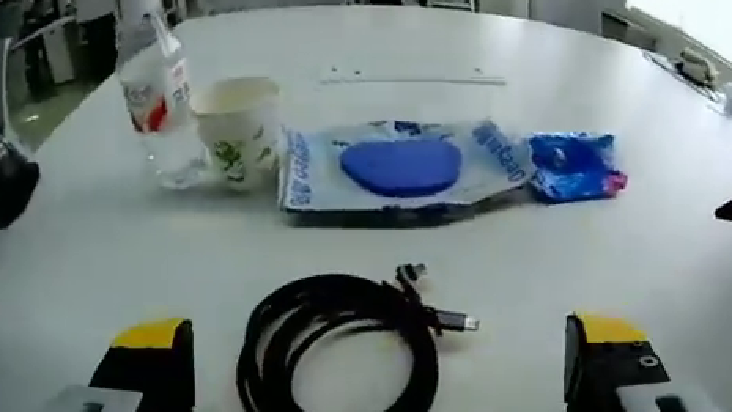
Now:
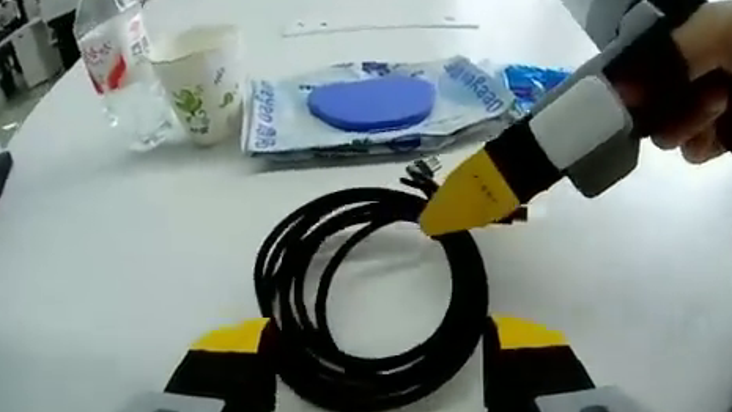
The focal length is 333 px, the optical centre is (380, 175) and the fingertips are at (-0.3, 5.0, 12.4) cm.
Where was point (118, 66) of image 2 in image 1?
[159, 109]
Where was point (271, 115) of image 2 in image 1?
[306, 171]
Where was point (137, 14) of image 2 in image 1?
[181, 60]
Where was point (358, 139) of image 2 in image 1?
[387, 205]
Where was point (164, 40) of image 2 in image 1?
[206, 90]
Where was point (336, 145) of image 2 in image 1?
[366, 209]
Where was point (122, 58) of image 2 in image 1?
[163, 103]
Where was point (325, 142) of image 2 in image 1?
[356, 205]
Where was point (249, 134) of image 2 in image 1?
[285, 190]
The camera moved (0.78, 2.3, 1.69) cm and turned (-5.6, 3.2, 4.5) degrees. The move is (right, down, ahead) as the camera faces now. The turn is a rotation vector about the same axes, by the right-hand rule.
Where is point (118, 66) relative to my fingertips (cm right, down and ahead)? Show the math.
In image 1: (159, 109)
Lens distortion: too large to triangulate
Estimated depth: about 17.6 cm
Right of the camera: about -18.9 cm
Down from the camera: about -7.9 cm
Offset = (right, down, depth) - fingertips = (-18.9, -7.9, 17.6) - (-0.3, 5.0, 12.4) = (-18.6, -12.9, 5.2) cm
Between the fingers? no
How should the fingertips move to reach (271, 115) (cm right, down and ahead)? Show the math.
In image 1: (306, 171)
Lens distortion: too large to triangulate
Estimated depth: about 24.5 cm
Right of the camera: about -8.4 cm
Down from the camera: about -4.7 cm
Offset = (right, down, depth) - fingertips = (-8.4, -4.7, 24.5) - (-0.3, 5.0, 12.4) = (-8.1, -9.7, 12.1) cm
Between the fingers? no
